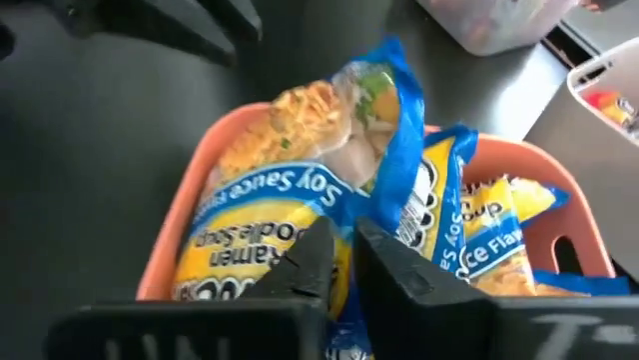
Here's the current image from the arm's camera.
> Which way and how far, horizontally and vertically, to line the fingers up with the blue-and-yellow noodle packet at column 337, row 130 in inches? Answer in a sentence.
The planar move that aligns the end effector with the blue-and-yellow noodle packet at column 337, row 130 is 0.1 inches to the left and 1.1 inches up.
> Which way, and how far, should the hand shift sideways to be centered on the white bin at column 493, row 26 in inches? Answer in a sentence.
The off-center distance of the white bin at column 493, row 26 from the gripper centerline is 6.7 inches to the right.
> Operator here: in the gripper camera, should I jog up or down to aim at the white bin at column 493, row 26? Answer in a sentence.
Pointing the TCP at the white bin at column 493, row 26 means moving it in the image up.
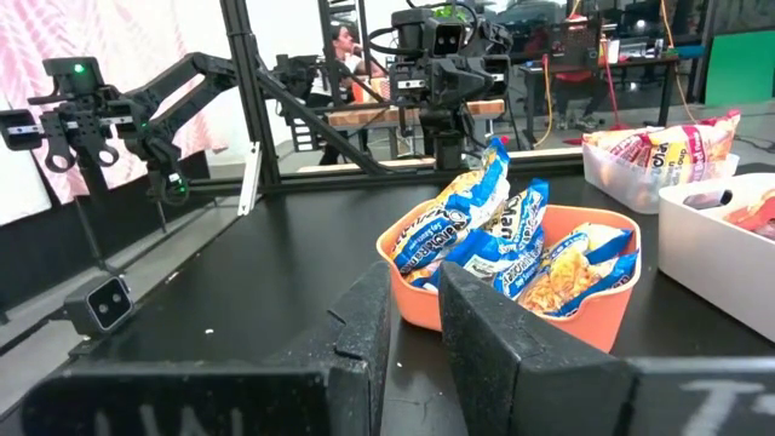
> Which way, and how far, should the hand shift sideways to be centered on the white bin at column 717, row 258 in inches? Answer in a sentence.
The off-center distance of the white bin at column 717, row 258 from the gripper centerline is 10.4 inches to the right.
